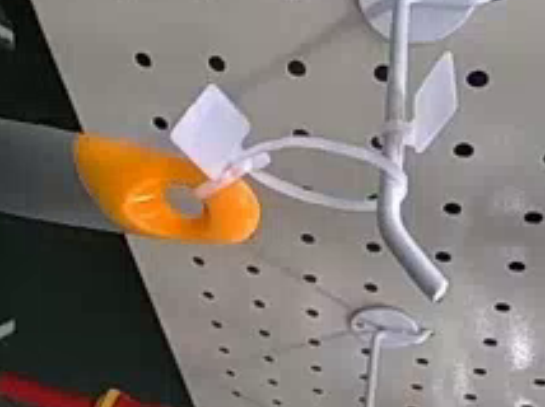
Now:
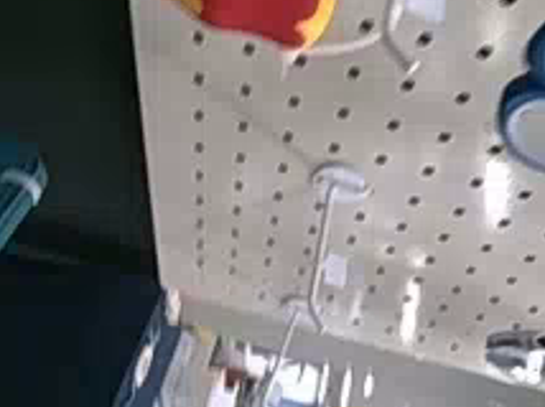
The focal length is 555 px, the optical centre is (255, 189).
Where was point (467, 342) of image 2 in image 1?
out of view
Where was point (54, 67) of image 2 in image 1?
[119, 364]
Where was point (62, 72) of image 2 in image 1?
[126, 366]
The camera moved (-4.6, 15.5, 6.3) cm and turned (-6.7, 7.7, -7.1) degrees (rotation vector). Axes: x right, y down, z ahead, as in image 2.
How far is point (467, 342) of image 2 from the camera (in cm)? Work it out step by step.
In image 1: out of view, so can't triangulate
Depth ≈ 46.4 cm
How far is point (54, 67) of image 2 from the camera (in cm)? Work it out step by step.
In image 1: (119, 364)
Lens distortion: small
With the camera's turn undone = (119, 364) rotated by (6.7, -7.7, 7.1) degrees = (25, 278)
Parallax in y = 278 - 67 = 211 px
Pixels from centre = 278 - 189 = 89 px
Depth = (focal length * move down - pixels from centre * move ahead) / parallax = (555 * 15.5 - 89 * 6.3) / 211 = (8602.5 - 560.7) / 211 = 8041.8 / 211 = 38.1 cm
